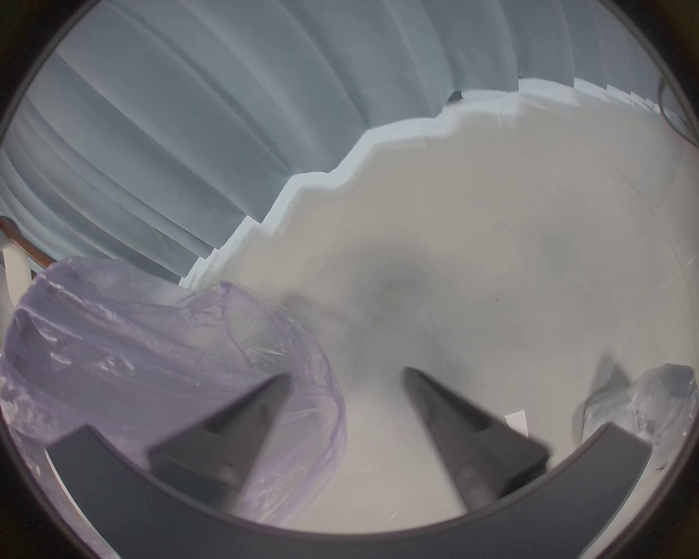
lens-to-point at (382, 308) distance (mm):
191
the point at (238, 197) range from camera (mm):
319
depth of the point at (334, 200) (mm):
306
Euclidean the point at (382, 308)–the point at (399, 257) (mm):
60
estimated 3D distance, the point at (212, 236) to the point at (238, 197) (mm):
184
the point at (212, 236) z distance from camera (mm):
426
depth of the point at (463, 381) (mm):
127
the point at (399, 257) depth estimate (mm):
205
